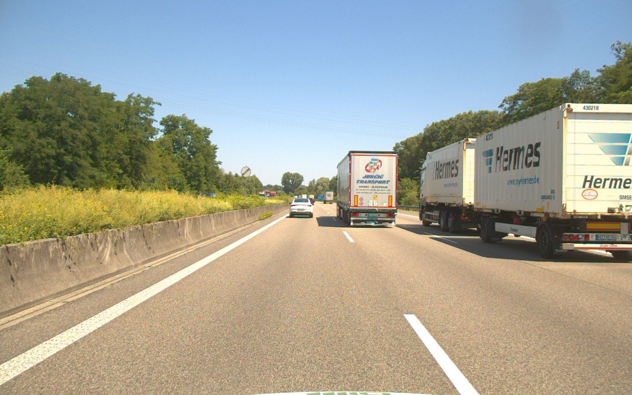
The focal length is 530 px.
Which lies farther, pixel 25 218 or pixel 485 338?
pixel 25 218

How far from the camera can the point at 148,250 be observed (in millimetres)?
12551

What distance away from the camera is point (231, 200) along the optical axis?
29.3 m

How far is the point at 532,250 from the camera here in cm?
1641

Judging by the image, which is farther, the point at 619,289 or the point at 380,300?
the point at 619,289

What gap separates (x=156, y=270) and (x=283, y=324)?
5.46 m

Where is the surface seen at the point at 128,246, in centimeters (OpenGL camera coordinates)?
(-402, -100, -1144)

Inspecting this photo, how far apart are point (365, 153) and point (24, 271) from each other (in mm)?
20904

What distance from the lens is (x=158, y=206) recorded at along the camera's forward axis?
14.9 m

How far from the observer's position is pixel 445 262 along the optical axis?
12976 millimetres

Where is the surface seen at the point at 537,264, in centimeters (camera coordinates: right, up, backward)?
(528, -153, -1266)

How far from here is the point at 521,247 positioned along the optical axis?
17.2 m

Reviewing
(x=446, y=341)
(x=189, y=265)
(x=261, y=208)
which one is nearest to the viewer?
(x=446, y=341)

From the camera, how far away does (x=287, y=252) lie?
1514 cm

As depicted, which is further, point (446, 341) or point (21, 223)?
point (21, 223)

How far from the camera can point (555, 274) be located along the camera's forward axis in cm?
1099

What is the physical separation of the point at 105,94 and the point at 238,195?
4231cm

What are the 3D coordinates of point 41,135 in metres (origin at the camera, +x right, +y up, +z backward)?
(-28.86, 6.22, -56.31)

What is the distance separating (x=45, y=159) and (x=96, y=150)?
8.51m

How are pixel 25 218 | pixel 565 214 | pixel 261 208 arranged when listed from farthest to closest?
pixel 261 208 > pixel 565 214 > pixel 25 218

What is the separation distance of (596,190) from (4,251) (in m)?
11.8

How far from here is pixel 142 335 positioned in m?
5.91

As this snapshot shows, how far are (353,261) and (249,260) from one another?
2534 mm
